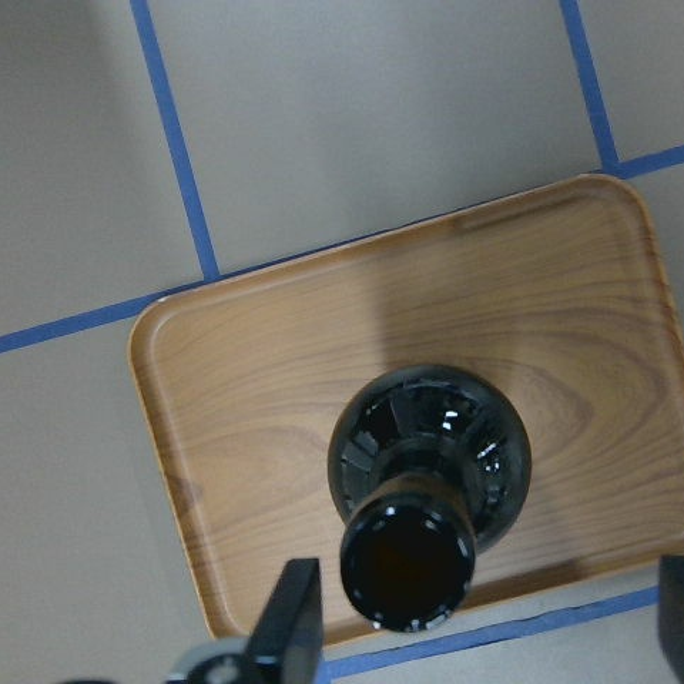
the tray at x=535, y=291 up/down from approach axis (gripper frame)	up 2.5 in
the tray sideways distance from gripper	right 1.8 in
remaining stroke from the gripper tips to the tray	9.5 in
